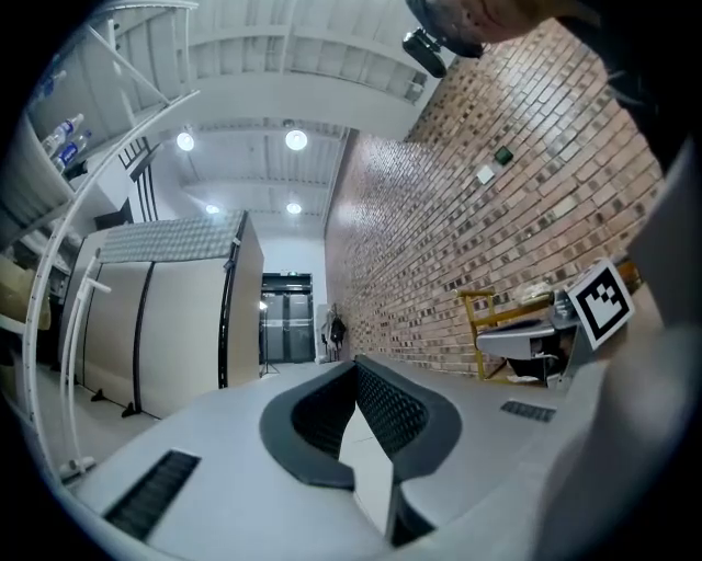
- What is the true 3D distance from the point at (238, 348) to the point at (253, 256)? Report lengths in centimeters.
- roughly 91.1 centimeters
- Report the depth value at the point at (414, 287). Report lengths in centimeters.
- roughly 138.4 centimeters
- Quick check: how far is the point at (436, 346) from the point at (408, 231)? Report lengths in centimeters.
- roughly 101.1 centimeters
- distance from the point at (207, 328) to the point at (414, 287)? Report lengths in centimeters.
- roughly 160.9 centimeters
